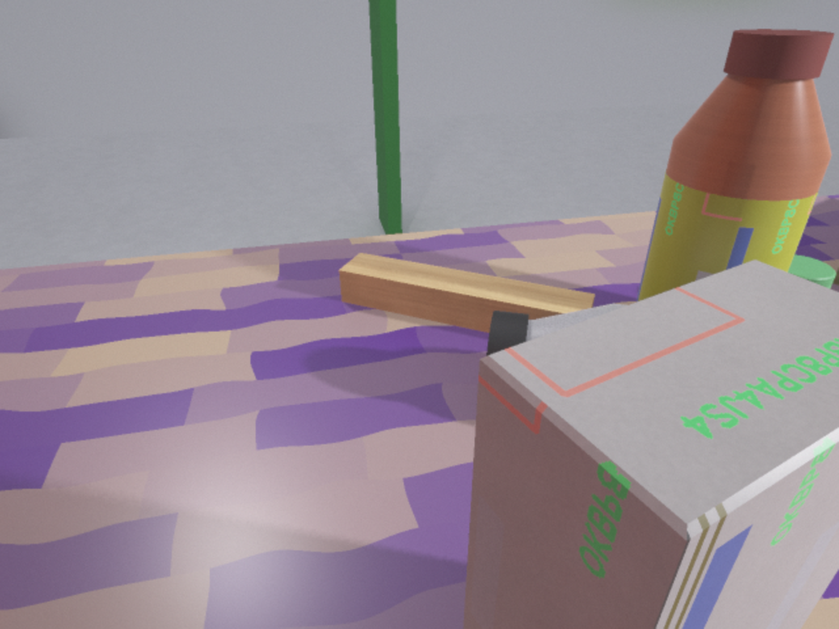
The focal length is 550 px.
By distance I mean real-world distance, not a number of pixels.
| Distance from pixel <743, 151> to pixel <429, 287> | 13 cm |
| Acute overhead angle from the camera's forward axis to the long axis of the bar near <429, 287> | 67° |
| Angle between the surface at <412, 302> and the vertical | 0° |
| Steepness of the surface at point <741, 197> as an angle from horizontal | 89° |
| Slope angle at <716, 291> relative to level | 0° |
